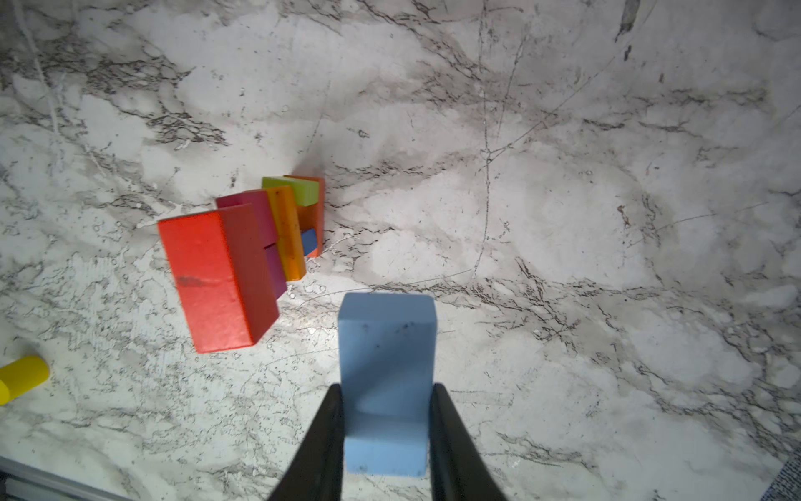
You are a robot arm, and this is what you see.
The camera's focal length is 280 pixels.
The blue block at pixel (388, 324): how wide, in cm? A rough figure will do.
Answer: 3 cm.
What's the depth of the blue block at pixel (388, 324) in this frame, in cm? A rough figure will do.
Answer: 8 cm.
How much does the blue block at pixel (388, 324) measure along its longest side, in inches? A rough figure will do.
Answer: 2 in.
